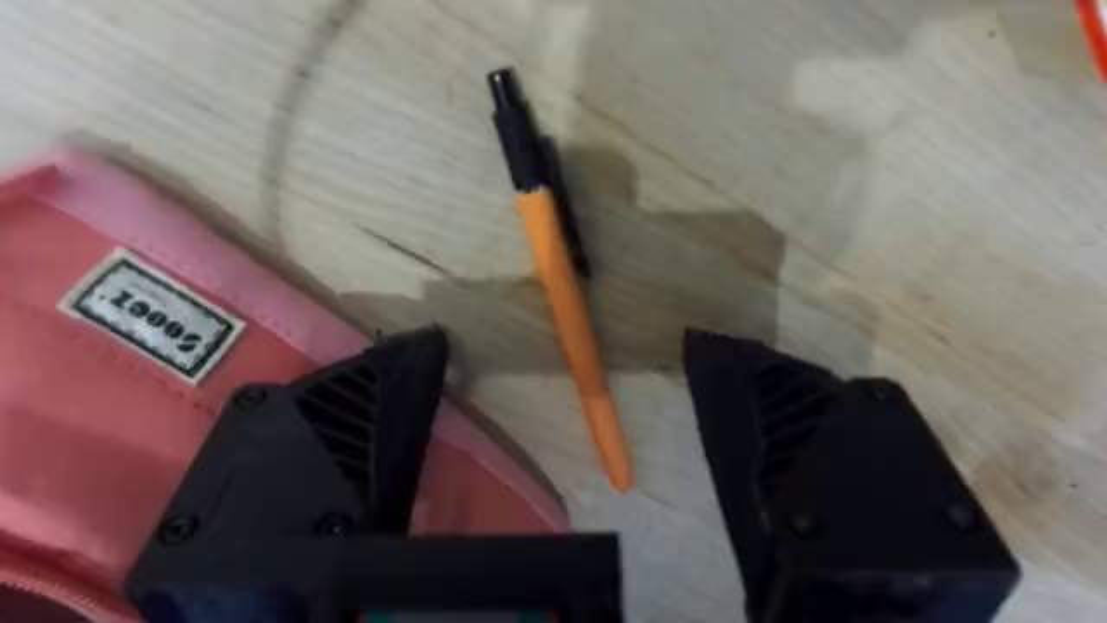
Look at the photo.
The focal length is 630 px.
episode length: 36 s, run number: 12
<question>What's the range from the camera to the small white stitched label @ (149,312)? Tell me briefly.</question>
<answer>Around 16.0 centimeters.</answer>
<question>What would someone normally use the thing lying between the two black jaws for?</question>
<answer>writing</answer>
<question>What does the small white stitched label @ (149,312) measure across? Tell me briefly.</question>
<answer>Around 2.1 centimeters, I'd say.</answer>
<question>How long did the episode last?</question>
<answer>36 s</answer>
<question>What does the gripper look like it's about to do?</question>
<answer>It appears to be reaching down to pick something up from between its jaws.</answer>
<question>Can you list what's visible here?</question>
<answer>an orange and black pen, a pink fabric pouch with a label, black gripper jaws, a wooden surface</answer>
